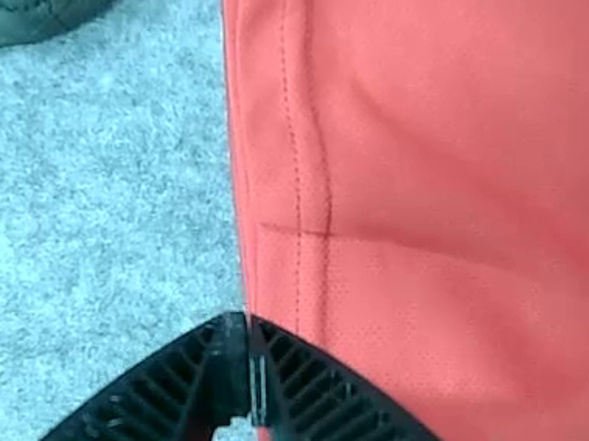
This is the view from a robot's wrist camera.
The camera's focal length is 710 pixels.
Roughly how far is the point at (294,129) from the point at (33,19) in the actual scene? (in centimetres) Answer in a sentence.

The estimated distance from the point at (33,19) to the point at (294,129) is 6.7 cm.

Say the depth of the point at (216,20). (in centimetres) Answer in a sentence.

From where the picture was taken, the point at (216,20) is about 17.6 cm away.

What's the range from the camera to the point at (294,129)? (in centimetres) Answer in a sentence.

The distance from the camera to the point at (294,129) is 17.1 cm.

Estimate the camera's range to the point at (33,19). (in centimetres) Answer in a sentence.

In camera coordinates, the point at (33,19) has a depth of 16.5 cm.

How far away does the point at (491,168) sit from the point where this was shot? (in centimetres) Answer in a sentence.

The point at (491,168) is at a depth of 17.5 cm.

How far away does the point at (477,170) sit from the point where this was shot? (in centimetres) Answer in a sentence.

Along the camera's viewing axis, the point at (477,170) is 17.4 cm out.

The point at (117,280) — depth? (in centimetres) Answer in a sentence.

The point at (117,280) lies at roughly 18.2 cm from the camera.

